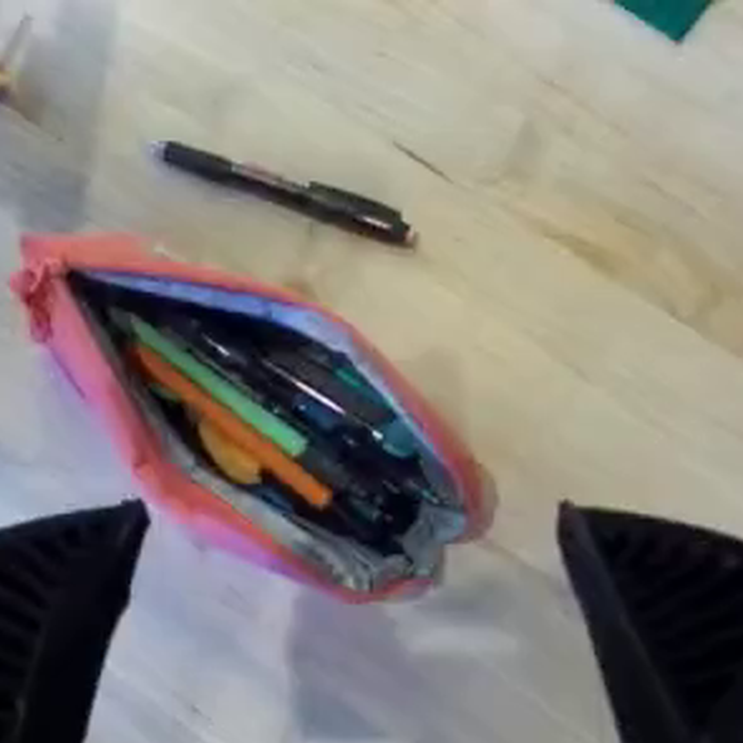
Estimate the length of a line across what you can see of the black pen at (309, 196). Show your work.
True size: about 13.5 cm
Endpoints: (158, 143), (417, 235)
Size in the image = sqrt((417 - 158)^2 + (235 - 143)^2) = 275 px
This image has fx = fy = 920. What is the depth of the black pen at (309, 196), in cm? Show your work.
Depth = focal length * true size / size in the image = 920 * 13.5 / 275 = 45.2 cm
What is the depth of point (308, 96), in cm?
45.4
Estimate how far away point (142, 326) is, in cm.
40.9
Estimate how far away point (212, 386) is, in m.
0.402
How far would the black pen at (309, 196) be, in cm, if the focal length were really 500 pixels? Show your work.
Depth = focal length * true size / size in the image = 500 * 13.5 / 275 = 24.5 cm
